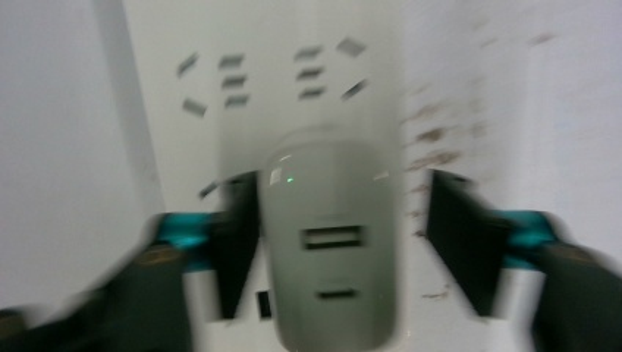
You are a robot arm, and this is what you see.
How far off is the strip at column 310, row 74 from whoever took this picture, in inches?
Looks like 4.2 inches.
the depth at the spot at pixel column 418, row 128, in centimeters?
It's about 13.9 centimeters away.
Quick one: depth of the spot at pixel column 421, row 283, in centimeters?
It's 15.4 centimeters away.
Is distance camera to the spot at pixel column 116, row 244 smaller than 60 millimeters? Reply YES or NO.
NO
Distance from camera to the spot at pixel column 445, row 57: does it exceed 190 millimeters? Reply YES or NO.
NO
